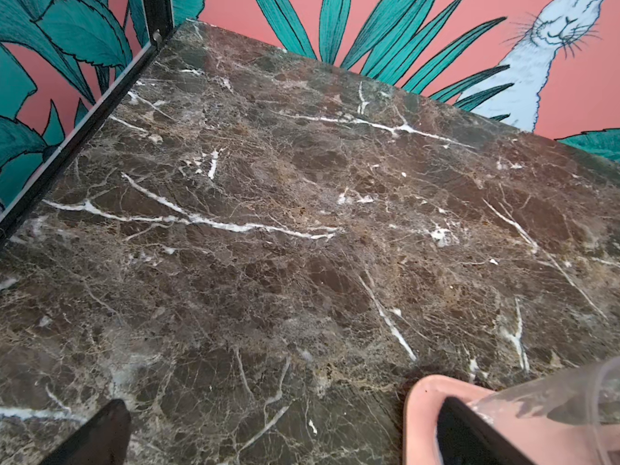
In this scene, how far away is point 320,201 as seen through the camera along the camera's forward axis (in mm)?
353

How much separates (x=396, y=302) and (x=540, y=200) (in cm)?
27.7

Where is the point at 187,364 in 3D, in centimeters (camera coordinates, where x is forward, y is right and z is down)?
(23.8, -9.8, 9.8)

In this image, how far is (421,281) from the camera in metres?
0.335

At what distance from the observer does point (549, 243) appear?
0.410m

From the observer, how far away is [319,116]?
425 millimetres

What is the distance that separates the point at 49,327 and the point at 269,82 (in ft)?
1.204

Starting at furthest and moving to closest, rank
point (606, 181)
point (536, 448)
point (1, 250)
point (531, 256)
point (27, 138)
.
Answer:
point (606, 181) > point (531, 256) > point (27, 138) > point (1, 250) > point (536, 448)

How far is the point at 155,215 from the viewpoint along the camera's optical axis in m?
0.293

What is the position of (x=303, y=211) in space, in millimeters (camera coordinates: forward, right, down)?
(341, -9, -22)

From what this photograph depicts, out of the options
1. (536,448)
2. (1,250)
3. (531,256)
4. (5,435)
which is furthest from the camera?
(531,256)

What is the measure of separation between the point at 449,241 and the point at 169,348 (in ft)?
1.015

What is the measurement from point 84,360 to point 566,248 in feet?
1.704

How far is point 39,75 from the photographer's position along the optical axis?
0.301 meters

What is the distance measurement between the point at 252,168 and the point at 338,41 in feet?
0.848

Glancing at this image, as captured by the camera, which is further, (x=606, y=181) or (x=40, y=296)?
(x=606, y=181)

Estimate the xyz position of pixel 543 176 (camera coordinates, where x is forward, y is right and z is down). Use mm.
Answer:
(476, 325, -73)

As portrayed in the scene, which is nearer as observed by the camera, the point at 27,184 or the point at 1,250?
the point at 1,250

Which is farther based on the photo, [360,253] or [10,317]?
[360,253]

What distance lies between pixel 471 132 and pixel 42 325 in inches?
21.90

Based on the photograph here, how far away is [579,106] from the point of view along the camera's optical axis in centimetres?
50.4

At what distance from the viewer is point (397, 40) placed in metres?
0.466

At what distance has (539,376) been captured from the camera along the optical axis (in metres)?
0.315
